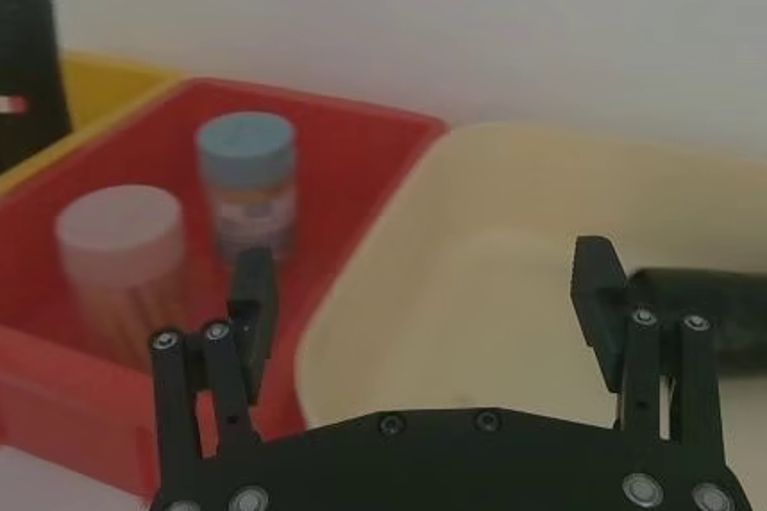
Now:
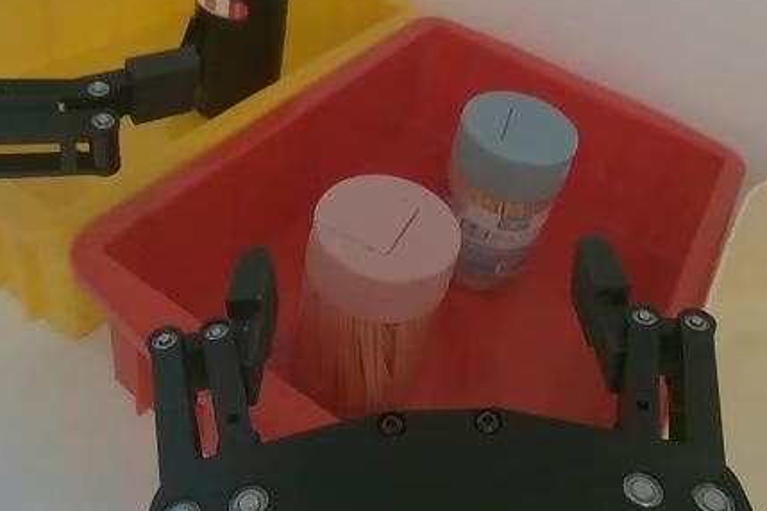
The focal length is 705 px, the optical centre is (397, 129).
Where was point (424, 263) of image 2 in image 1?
[147, 233]
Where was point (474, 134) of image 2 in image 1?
[206, 147]
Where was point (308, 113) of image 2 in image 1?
[77, 165]
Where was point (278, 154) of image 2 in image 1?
[54, 201]
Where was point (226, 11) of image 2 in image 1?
[7, 107]
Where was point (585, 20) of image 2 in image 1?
[318, 52]
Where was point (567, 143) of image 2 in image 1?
[282, 136]
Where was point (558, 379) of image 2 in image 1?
hidden
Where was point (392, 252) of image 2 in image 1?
[121, 232]
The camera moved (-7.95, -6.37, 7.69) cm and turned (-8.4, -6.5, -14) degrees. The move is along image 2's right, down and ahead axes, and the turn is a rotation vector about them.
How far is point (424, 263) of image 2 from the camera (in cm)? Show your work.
Match in image 1: (147, 233)
Lens distortion: small
Corrected for the turn = (147, 233) rotated by (8.4, 6.5, 14) degrees = (230, 77)
Shift in x = 230 - 424 = -194 px
Pixels from centre = 230 - 397 = -167 px
Depth = (focal length × move right - pixels from centre × move ahead) / shift = (705 × (-7.95) - (-167) × 7.69) / (-194) = (-5604.75 - (-1284.23)) / (-194) = -4320.52 / (-194) = 22.3 cm
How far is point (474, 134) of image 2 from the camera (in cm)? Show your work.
Match in image 1: (206, 147)
Lens distortion: small
Corrected for the turn = (206, 147) rotated by (8.4, 6.5, 14) degrees = (301, 8)
Shift in x = 301 - 474 = -173 px
Pixels from centre = 301 - 397 = -96 px
Depth = (focal length × move right - pixels from centre × move ahead) / shift = (705 × (-7.95) - (-96) × 7.69) / (-173) = (-5604.75 - (-738.24)) / (-173) = -4866.51 / (-173) = 28.1 cm
